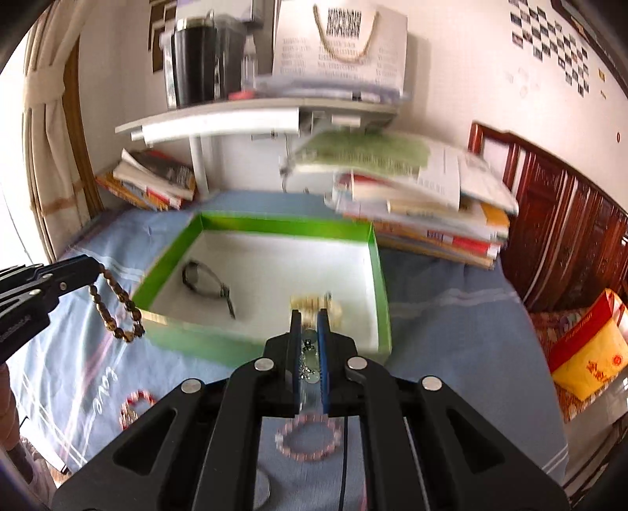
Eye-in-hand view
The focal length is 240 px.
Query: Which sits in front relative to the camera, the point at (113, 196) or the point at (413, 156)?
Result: The point at (413, 156).
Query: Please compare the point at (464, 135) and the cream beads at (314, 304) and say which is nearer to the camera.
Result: The cream beads at (314, 304).
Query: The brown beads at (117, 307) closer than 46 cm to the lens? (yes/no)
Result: Yes.
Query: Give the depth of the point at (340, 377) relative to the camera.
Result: 7.3 cm.
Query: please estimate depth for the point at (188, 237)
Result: 33.5 cm.
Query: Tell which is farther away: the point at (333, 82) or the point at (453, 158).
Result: The point at (453, 158).
